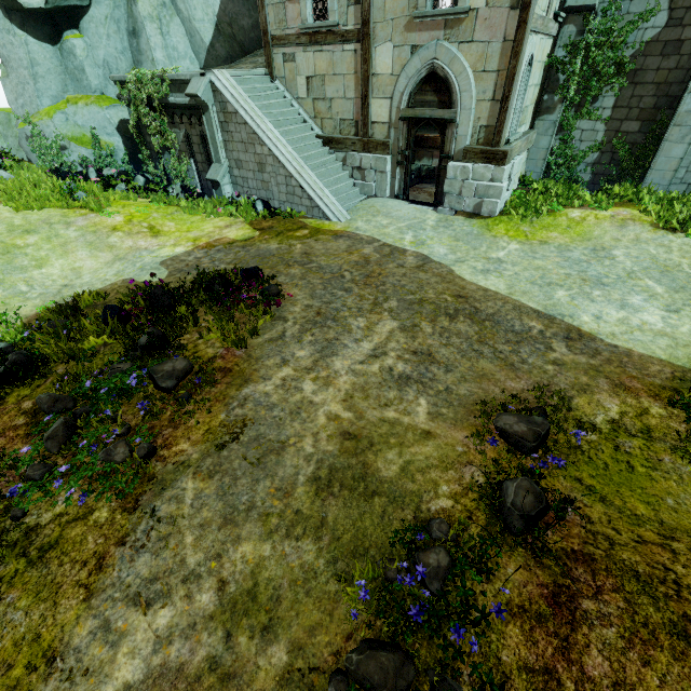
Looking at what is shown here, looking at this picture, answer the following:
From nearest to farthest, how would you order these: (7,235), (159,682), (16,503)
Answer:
(159,682), (16,503), (7,235)

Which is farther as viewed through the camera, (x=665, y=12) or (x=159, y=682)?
(x=665, y=12)

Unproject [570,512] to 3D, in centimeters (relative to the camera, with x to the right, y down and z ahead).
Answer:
(241, 178, 369)

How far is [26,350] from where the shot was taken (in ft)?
18.6

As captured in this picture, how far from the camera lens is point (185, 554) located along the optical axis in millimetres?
3512

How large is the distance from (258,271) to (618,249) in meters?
8.97

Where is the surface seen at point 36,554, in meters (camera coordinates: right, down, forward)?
(-3.18, 2.15, 3.55)

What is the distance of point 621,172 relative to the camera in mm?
11609

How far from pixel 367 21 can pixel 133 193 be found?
9387 mm

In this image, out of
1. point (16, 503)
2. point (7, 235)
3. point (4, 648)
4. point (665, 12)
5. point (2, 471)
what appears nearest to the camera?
point (4, 648)

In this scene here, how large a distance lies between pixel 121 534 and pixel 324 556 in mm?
2185

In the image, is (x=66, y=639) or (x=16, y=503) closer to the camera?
(x=66, y=639)

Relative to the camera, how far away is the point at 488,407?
4.93m

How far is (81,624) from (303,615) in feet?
6.51

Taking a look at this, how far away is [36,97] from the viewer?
14617 mm

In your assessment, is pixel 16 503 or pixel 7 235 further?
pixel 7 235

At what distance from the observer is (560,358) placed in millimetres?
5844

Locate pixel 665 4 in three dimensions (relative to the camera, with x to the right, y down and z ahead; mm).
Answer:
(8911, -9482, 9617)

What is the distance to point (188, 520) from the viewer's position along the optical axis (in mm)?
3773

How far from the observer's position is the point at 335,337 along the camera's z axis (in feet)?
20.6

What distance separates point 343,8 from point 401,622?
1406 cm

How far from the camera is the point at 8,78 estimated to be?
14.6 metres

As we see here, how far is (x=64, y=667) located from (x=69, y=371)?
14.0 feet
